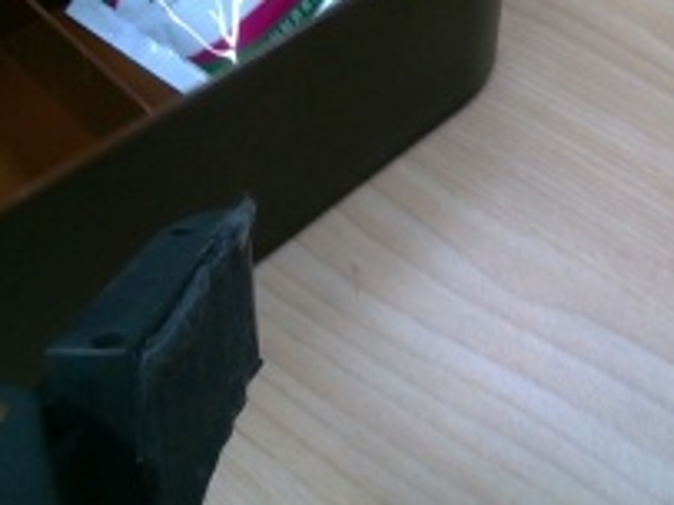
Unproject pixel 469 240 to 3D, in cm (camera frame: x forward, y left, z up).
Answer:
(19.2, -3.6, 0.3)

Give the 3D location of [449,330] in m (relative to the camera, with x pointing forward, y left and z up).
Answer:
(0.178, -0.028, -0.019)

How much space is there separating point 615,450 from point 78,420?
12.8 cm

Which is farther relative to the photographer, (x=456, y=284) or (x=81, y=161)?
(x=456, y=284)

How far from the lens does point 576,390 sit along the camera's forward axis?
167 millimetres

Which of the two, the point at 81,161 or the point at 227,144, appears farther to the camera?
the point at 227,144

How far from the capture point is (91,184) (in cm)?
13.6

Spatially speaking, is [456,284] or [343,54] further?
[456,284]

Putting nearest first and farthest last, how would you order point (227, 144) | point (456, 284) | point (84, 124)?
point (227, 144) < point (456, 284) < point (84, 124)

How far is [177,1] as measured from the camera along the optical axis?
22.7 centimetres

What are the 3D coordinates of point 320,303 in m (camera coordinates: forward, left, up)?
(0.186, 0.004, -0.013)

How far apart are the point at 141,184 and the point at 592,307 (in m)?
0.111

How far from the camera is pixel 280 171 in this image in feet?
0.566

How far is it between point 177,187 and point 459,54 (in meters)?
0.090

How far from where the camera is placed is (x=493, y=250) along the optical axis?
0.190 metres

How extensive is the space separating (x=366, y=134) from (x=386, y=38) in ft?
0.095

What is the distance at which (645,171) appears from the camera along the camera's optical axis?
199 millimetres

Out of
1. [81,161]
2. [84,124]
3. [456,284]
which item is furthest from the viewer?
[84,124]

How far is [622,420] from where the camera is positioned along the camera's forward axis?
0.162 metres

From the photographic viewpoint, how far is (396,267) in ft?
0.621

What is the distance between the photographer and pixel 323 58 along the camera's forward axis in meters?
0.157

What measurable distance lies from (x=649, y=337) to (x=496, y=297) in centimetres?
3.9

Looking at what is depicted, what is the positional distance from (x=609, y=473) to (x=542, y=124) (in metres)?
0.103
